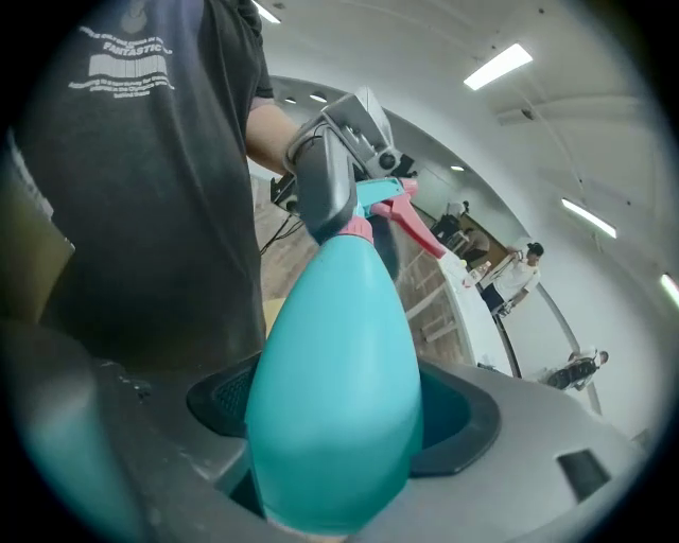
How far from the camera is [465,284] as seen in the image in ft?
3.56

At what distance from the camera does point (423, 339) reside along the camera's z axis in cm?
187.4

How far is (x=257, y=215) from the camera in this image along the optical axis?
7.148 feet

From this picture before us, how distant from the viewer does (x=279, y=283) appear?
1.62 meters

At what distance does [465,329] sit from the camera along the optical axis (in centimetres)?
86.2

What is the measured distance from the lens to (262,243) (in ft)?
6.19

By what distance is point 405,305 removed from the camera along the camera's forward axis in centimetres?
219.9

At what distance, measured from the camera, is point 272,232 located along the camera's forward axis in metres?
2.08

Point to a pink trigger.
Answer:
[410,216]
